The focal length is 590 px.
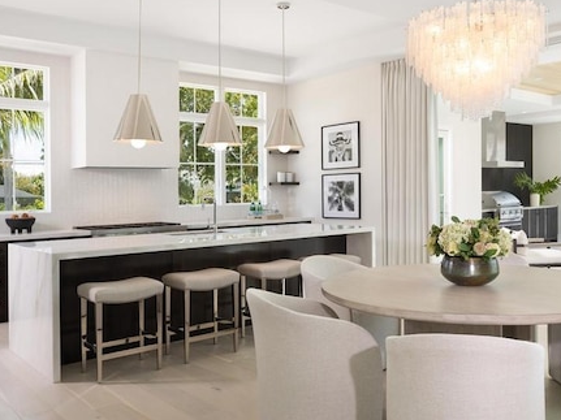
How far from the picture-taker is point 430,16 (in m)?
3.55

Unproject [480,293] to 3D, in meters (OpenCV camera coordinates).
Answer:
(0.94, 0.39, 2.73)

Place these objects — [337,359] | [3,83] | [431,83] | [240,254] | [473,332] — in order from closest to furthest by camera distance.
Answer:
1. [337,359]
2. [473,332]
3. [431,83]
4. [240,254]
5. [3,83]

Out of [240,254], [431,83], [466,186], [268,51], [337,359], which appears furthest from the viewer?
[466,186]

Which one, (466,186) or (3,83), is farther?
(466,186)

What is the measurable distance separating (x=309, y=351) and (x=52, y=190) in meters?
4.51

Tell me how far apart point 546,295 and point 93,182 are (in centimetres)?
507

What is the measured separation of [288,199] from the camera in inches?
317

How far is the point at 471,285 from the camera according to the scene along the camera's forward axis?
2.89 m

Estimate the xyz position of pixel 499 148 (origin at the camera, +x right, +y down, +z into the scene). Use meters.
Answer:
(3.68, -1.03, 9.80)

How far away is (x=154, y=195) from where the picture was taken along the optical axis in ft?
22.7

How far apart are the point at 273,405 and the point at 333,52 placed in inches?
197

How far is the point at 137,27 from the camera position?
611cm

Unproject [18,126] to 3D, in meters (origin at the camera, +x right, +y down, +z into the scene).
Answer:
(-2.67, -0.85, 6.09)

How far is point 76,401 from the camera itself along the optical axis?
3351 millimetres

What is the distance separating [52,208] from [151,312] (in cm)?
234

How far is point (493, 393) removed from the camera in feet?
6.53

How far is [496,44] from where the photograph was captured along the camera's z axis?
337 cm

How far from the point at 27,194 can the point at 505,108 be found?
745cm

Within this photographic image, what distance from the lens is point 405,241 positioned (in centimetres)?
637

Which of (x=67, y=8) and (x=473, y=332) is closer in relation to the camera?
(x=473, y=332)

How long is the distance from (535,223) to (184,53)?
770 centimetres

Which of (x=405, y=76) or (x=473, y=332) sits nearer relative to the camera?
(x=473, y=332)
